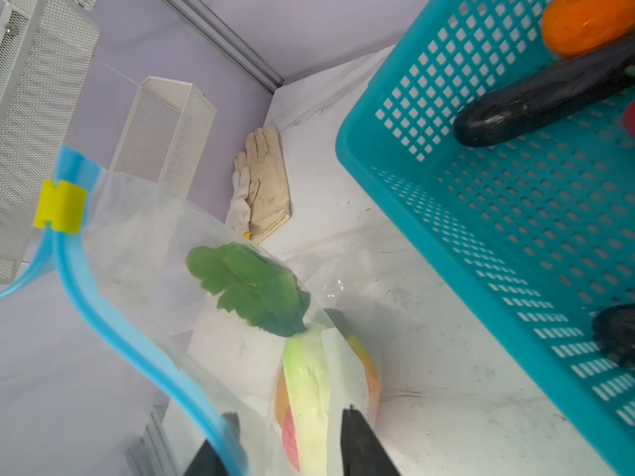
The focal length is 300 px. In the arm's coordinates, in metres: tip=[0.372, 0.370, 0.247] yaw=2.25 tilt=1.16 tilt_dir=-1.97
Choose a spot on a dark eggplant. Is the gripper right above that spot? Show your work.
Dark eggplant: pixel (513, 111)
Going straight down, the gripper lands at: (283, 425)
Error right in the picture ~ 0.087 m
Error up in the picture ~ 0.211 m
Picture right, in the arm's axes = (cos(yaw), sin(yaw)) = (cos(2.25), sin(2.25)) = (-0.628, 0.778)
Picture up, in the arm's axes = (-sin(yaw), cos(yaw)) = (-0.778, -0.628)
Move = error right * picture right + error up * picture up = 0.087 * (-0.628, 0.778) + 0.211 * (-0.778, -0.628) = (-0.219, -0.065) m
Target = tip + move = (0.372, 0.370) + (-0.219, -0.065) = (0.153, 0.305) m
Distance to move = sqrt((-0.219)**2 + (-0.065)**2) = 0.228 m
Lined up (within 0.02 m)? 0.228 >= 0.02, so no
